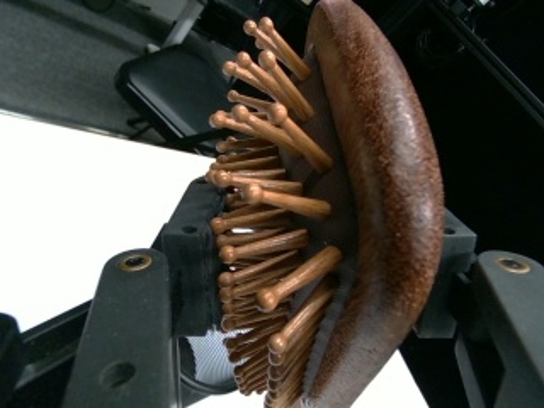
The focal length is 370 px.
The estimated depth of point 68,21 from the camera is 1.53 metres.
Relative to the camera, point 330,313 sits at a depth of 0.08 metres.
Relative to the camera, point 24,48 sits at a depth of 1.30 metres.
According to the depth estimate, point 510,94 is 1.05 metres from the camera.
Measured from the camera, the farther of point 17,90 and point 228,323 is point 17,90.
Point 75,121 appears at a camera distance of 1.27 metres.
